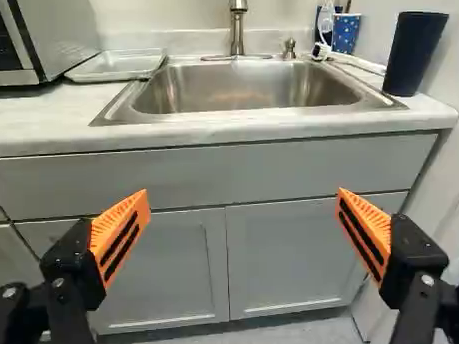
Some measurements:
What's the distance from my viewpoint to the countertop at 10,117? No need to be exact.
Answer:
Approximately 467 mm.
Estimate how far from the lens the dark blue tumbler at 413,54 is. No need to be exact.
Answer:
Approximately 491 mm.
Estimate the camera's range to the sink at 245,87. No need to be exact.
Answer:
Approximately 872 mm.
What's the depth to the white tray at 115,64? No need to be exact.
Answer:
Approximately 779 mm.
How long is the dark blue tumbler at 413,54, measured along its longest visible side? No need to be exact.
Answer:
Approximately 169 mm.
